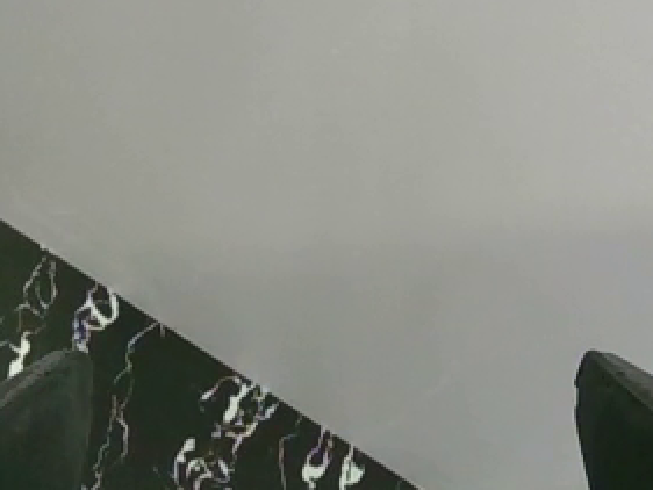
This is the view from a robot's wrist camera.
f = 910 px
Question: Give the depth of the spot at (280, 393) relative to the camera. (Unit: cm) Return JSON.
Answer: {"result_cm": 73.2}

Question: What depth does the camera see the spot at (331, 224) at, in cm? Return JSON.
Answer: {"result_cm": 56.2}

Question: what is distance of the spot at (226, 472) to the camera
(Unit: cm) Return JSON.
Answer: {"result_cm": 67.1}

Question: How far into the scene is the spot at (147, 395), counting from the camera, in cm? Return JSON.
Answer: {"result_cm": 65.0}

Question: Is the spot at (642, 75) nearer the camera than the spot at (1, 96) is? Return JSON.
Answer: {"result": true}

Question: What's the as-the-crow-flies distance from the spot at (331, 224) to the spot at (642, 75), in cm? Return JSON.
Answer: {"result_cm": 20.8}

